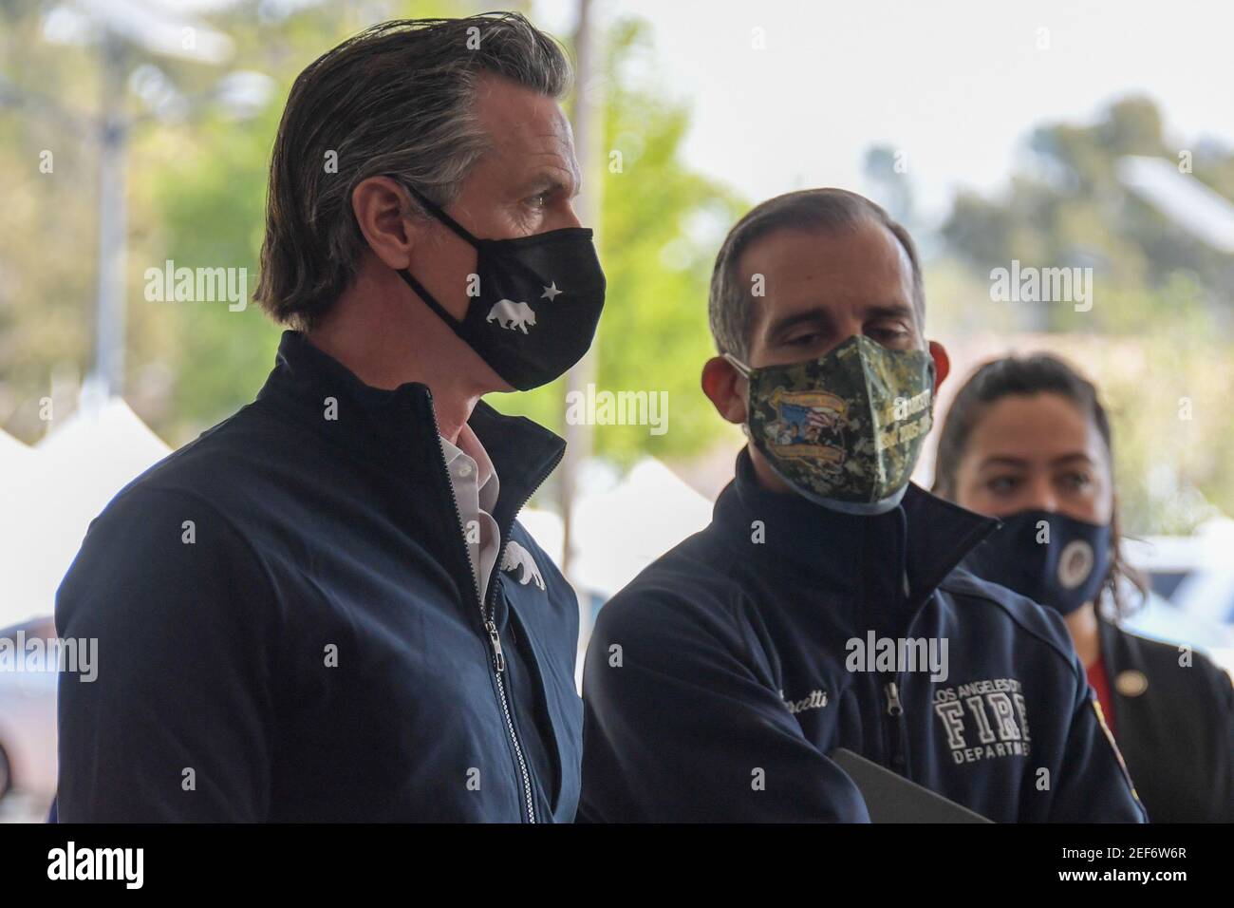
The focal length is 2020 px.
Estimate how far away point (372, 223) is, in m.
1.36
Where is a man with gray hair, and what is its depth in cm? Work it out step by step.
Location: (364, 477)
Endpoints: (266, 817), (494, 13)
Size in the image = √((494 - 266)² + (817 - 13)²) = 836 px
Actual size ≈ 54.4 cm
Depth = focal length · actual size / size in the image = 2020 · 54.4 / 836 = 131.4 cm
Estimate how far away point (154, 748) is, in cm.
118.3
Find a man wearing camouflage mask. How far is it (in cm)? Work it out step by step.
Location: (832, 575)
Endpoints: (793, 194), (856, 817)
Size in the image = √((856 - 793)² + (817 - 194)²) = 626 px
Actual size ≈ 45.6 cm
Depth = focal length · actual size / size in the image = 2020 · 45.6 / 626 = 147.1 cm
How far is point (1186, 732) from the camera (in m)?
1.67
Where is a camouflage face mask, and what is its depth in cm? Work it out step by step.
Location: (843, 422)
Endpoints: (747, 424), (932, 419)
Size in the image = √((932 - 747)² + (424 - 419)²) = 185 px
Actual size ≈ 13.4 cm
Depth = focal length · actual size / size in the image = 2020 · 13.4 / 185 = 146.3 cm
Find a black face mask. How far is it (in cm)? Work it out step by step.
Location: (527, 300)
Endpoints: (414, 194), (588, 340)
Size in the image = √((588 - 414)² + (340 - 194)²) = 227 px
Actual size ≈ 15.7 cm
Depth = focal length · actual size / size in the image = 2020 · 15.7 / 227 = 139.7 cm
